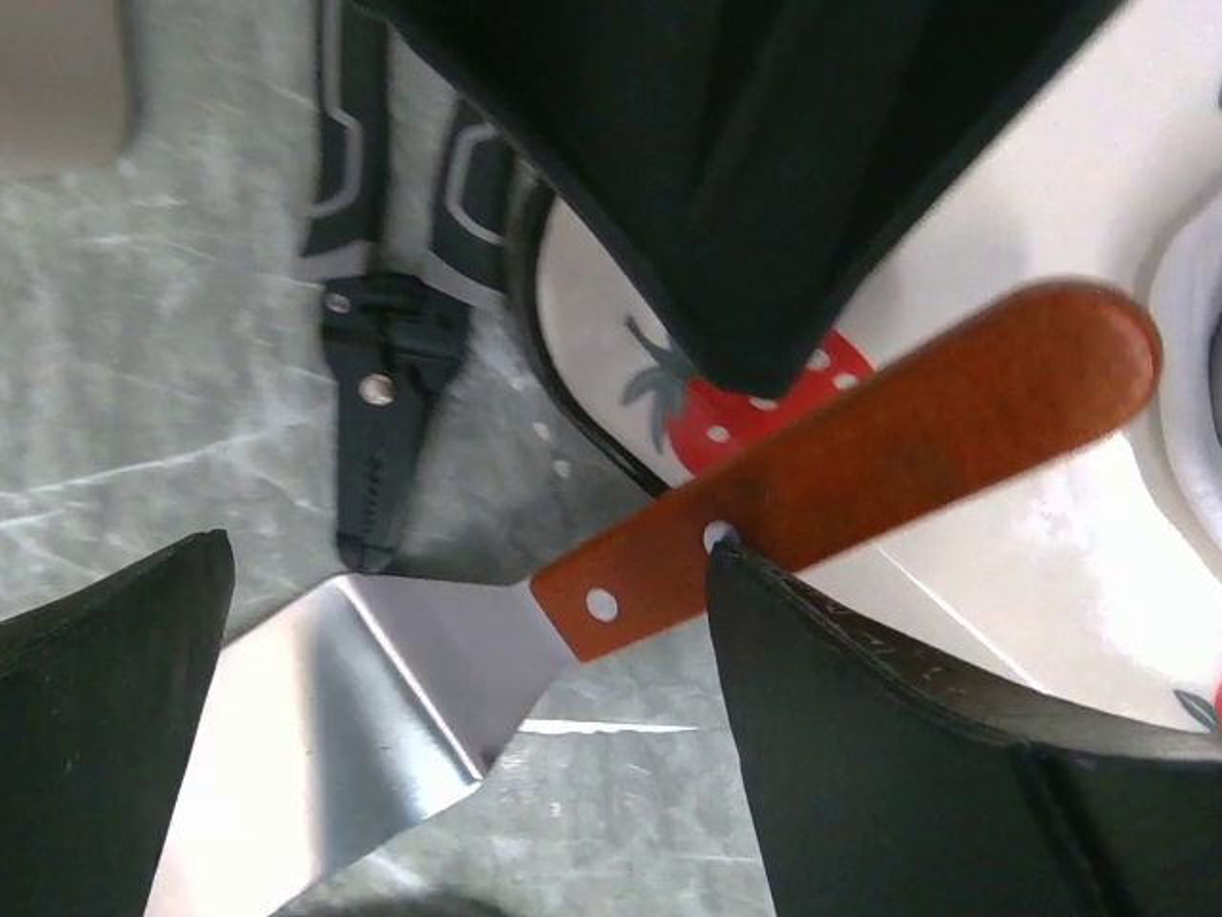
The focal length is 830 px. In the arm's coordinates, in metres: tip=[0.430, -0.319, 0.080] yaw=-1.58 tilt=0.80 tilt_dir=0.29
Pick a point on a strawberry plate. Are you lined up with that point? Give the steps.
Strawberry plate: pixel (1062, 581)
Where the gripper would land if it went straight down: (550, 500)
Gap right in the image ≈ 0.116 m
Gap up in the image ≈ -0.011 m
Image right, in the arm's axes = (cos(yaw), sin(yaw)) = (cos(-1.58), sin(-1.58)) = (-0.009, -1.000)
Image up, in the arm's axes = (-sin(yaw), cos(yaw)) = (1.000, -0.009)
Move = gap right × image right + gap up × image up = 0.116 × (-0.009, -1.000) + (-0.011) × (1.000, -0.009) = (-0.012, -0.116) m
New position = tip + move = (0.430, -0.319) + (-0.012, -0.116) = (0.418, -0.435) m
Length of the move = √((-0.012)² + (-0.116)²) = 0.117 m
Lined up (within 0.02 m)? 0.117 ≥ 0.02, so no
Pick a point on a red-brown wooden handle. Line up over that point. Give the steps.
Red-brown wooden handle: pixel (1030, 381)
Where the gripper would land if it went straight down: (550, 500)
Gap right in the image ≈ 0.083 m
Gap up in the image ≈ 0.035 m
Image right, in the arm's axes = (cos(yaw), sin(yaw)) = (cos(-1.58), sin(-1.58)) = (-0.009, -1.000)
Image up, in the arm's axes = (-sin(yaw), cos(yaw)) = (1.000, -0.009)
Move = gap right × image right + gap up × image up = 0.083 × (-0.009, -1.000) + 0.035 × (1.000, -0.009) = (0.034, -0.083) m
New position = tip + move = (0.430, -0.319) + (0.034, -0.083) = (0.464, -0.402) m
Length of the move = √(0.034² + (-0.083)²) = 0.090 m
Lined up before moving (within 0.02 m)? 0.090 ≥ 0.02, so no
